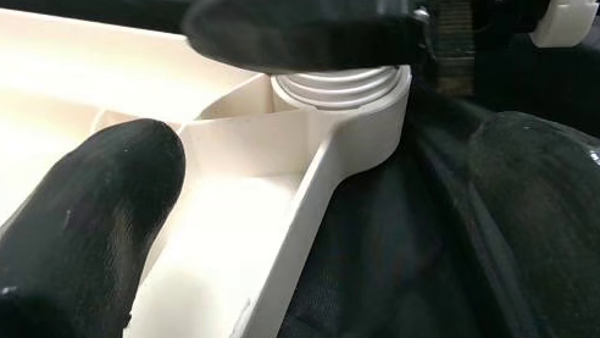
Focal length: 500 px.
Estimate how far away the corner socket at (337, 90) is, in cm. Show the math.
Actual size ≈ 4.5 cm
Edge pixels: (276, 95), (396, 86)
Size in pixels = √((396 - 276)² + (95 - 86)²) = 120 px
Depth = focal length × actual size / size in pixels = 500 × 4.5 / 120 = 18.8 cm
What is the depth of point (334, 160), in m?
0.181
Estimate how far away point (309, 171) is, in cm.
16.1
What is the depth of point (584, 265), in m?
0.066
